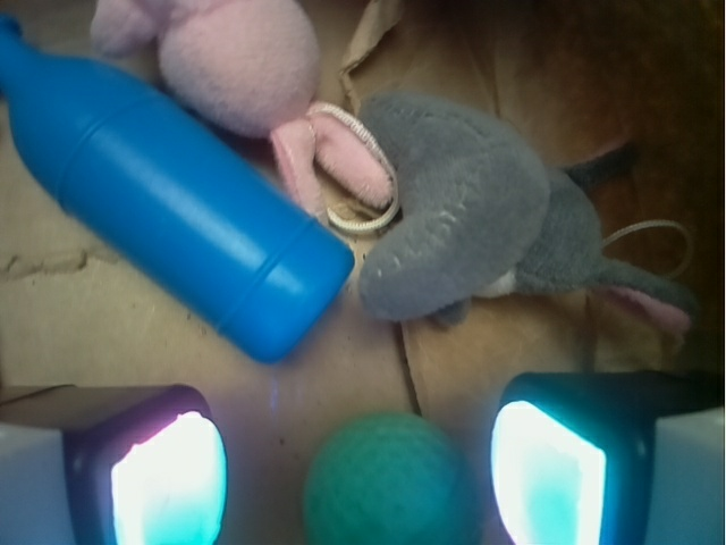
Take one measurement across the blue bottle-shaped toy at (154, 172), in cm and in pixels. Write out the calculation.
True size ≈ 3.0 cm
Edge pixels: (102, 238), (195, 121)
Size in the image = √((195 - 102)² + (238 - 121)²) = 149 px
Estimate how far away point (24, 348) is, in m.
0.079
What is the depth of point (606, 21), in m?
0.089
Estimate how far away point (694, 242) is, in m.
0.086
